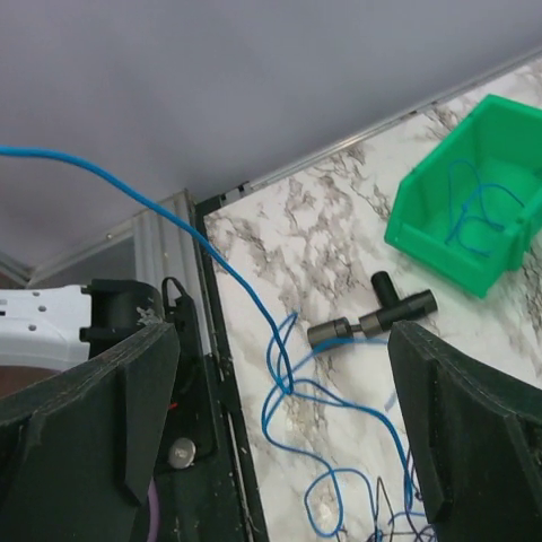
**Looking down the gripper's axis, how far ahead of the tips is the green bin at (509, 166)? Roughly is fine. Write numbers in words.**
Thirteen inches.

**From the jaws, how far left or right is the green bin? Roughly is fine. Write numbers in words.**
Ten inches to the right.

